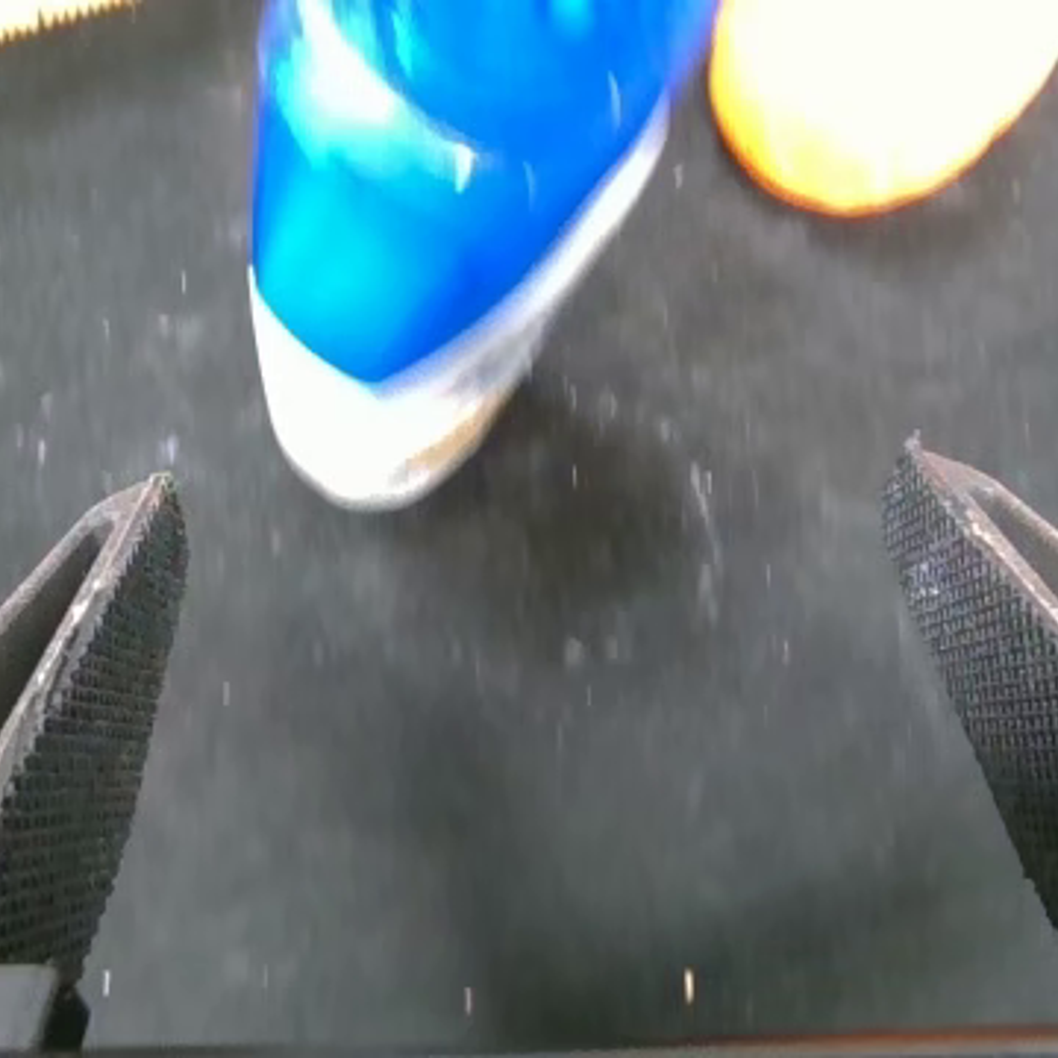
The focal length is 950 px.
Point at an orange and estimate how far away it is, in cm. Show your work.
Location: (871, 89)
Edges: (712, 107), (1024, 107)
Size in the image = 1024 - 712 = 312 px
Physical size ≈ 7.0 cm
Depth = focal length · physical size / size in the image = 950 · 7.0 / 312 = 21.3 cm
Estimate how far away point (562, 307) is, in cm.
24.7
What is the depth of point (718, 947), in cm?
23.4
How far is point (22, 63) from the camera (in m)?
0.240
